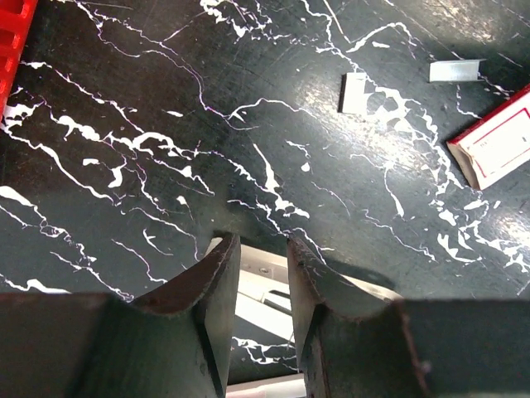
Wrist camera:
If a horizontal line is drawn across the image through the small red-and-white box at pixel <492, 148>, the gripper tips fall below it.
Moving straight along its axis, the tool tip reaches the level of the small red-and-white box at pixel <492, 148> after 8.2 centimeters.
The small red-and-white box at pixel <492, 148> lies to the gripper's right.
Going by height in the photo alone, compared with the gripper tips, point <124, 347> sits lower.
